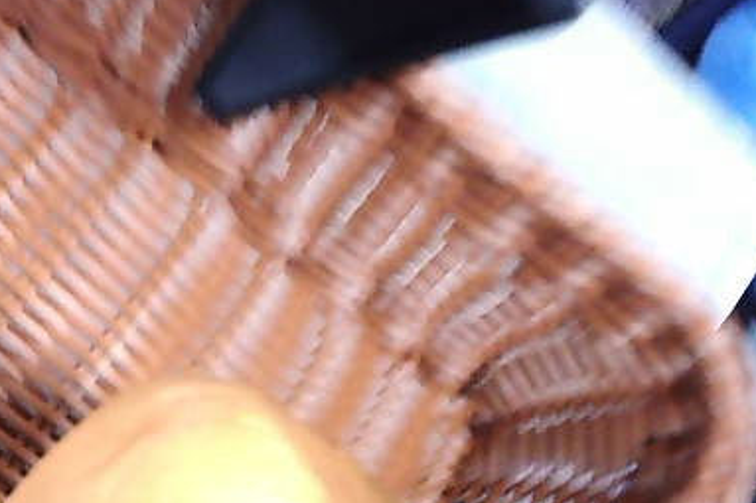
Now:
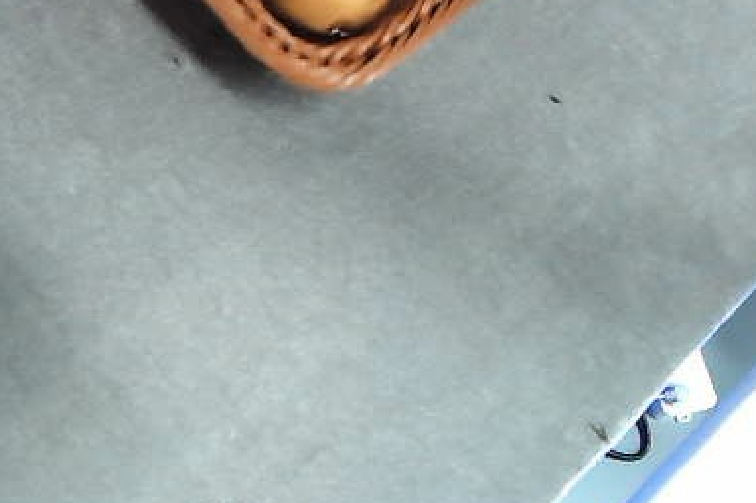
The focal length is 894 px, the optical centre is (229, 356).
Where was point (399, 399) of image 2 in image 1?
out of view
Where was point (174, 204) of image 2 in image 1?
out of view
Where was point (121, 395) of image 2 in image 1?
out of view
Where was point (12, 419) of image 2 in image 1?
out of view
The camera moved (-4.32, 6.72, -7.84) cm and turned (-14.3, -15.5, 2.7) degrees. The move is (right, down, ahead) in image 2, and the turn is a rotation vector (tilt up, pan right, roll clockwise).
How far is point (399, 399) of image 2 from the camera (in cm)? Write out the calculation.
Same point in image 1: out of view, so can't triangulate
Depth ≈ 37.9 cm
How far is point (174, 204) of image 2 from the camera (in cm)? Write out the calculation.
Same point in image 1: out of view, so can't triangulate
Depth ≈ 38.7 cm
